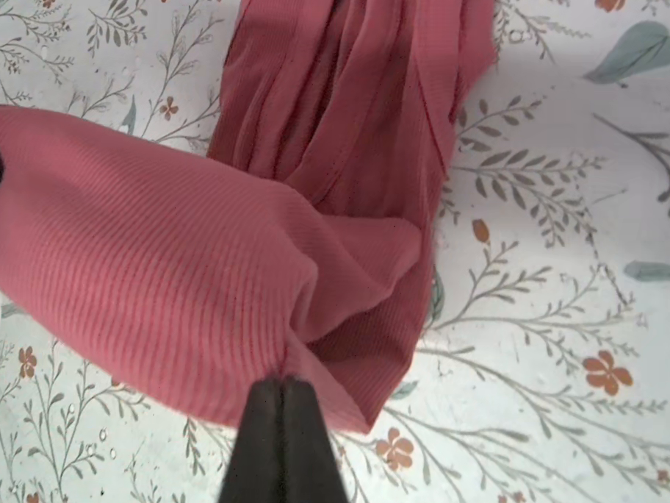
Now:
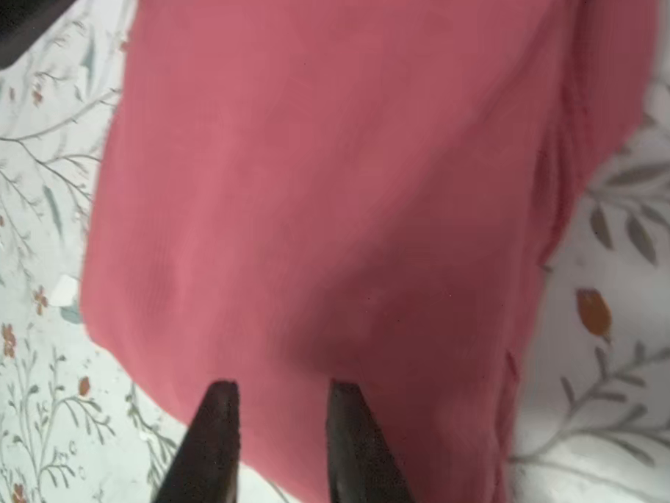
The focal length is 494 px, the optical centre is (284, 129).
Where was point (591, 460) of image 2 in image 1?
[486, 310]
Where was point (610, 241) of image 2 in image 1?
[486, 193]
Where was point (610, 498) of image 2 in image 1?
[497, 328]
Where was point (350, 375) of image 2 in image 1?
moved
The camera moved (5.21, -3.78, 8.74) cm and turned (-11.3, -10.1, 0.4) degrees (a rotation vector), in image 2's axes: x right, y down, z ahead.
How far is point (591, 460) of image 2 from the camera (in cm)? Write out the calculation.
Match in image 1: (486, 310)
Lens distortion: small, but non-square pixels can throw off triangulation
Depth by eye: about 10.7 cm
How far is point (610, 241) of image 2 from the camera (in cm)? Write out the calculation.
Match in image 1: (486, 193)
Lens distortion: small, but non-square pixels can throw off triangulation
Depth by eye: about 10.6 cm
